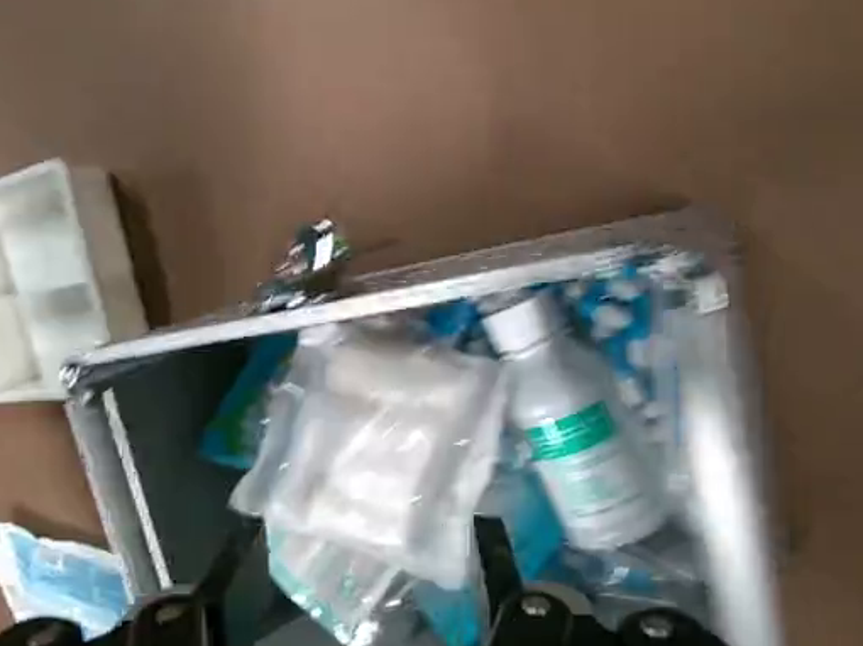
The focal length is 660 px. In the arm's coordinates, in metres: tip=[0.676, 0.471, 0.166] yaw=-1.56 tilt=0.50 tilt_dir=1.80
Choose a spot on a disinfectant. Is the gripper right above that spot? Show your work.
Disinfectant: at (577, 445)
Where the gripper would land: (521, 399)
Offset right in the image ≈ 0.023 m
Offset up in the image ≈ -0.013 m
Image right, in the arm's axes = (cos(yaw), sin(yaw)) = (cos(-1.56), sin(-1.56)) = (0.011, -1.000)
Image up, in the arm's axes = (-sin(yaw), cos(yaw)) = (1.000, 0.011)
Move = offset right × image right + offset up × image up = 0.023 × (0.011, -1.000) + (-0.013) × (1.000, 0.011) = (-0.013, -0.023) m
Target = tip + move = (0.676, 0.471) + (-0.013, -0.023) = (0.663, 0.448) m
Distance to move = √((-0.013)² + (-0.023)²) = 0.026 m
Lined up (within 0.02 m)? 0.026 ≥ 0.02, so no
